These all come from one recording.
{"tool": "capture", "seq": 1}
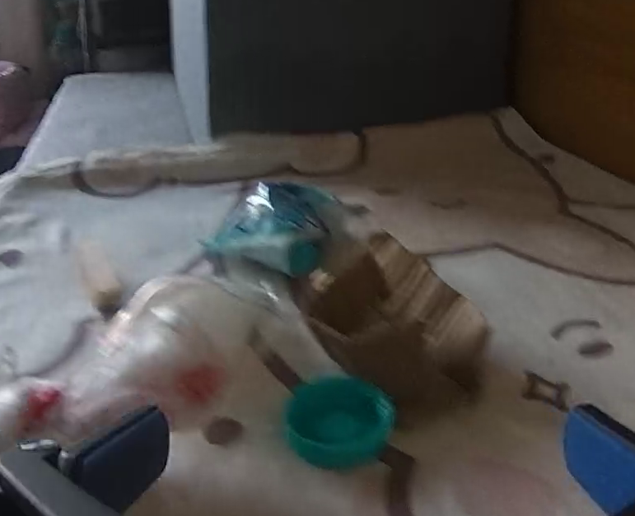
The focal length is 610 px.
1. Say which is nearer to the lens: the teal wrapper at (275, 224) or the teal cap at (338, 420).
the teal cap
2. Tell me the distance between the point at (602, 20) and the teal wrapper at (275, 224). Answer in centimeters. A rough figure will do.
39 cm
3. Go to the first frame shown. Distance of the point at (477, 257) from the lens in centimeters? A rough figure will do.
43 cm
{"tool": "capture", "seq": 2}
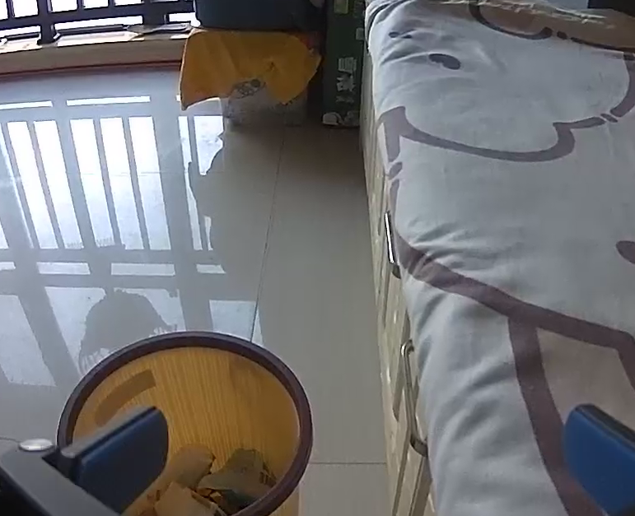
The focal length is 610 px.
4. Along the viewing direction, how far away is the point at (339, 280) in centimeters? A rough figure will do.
113 cm
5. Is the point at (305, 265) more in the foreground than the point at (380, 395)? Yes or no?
no
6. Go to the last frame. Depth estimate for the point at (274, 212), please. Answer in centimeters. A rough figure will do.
131 cm
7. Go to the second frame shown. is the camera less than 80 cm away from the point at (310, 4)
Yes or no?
no
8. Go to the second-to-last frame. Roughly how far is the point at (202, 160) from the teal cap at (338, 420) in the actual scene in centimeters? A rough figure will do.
37 cm
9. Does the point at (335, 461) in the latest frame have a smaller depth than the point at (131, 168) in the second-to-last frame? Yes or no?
no
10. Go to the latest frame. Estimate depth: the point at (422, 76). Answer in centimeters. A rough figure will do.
46 cm
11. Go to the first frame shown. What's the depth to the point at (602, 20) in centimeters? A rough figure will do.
52 cm
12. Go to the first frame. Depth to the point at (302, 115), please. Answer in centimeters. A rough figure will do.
62 cm
